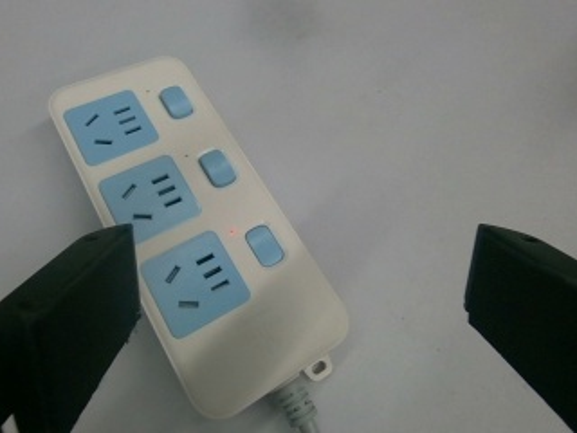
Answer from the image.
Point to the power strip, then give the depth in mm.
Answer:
(195, 239), 163 mm
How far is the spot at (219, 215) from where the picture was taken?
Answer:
It's about 170 mm away.
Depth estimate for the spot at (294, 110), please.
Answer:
Approximately 239 mm.
